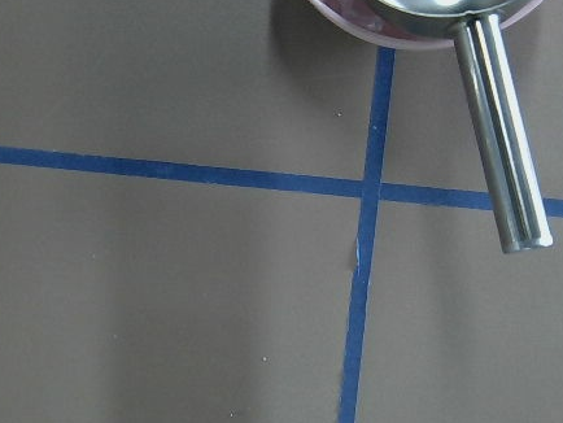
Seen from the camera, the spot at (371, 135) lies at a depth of 34.2 centimetres.
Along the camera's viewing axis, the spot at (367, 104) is 34.2 centimetres out.
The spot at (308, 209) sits 34.5 centimetres from the camera.
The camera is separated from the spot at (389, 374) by 34.3 centimetres.
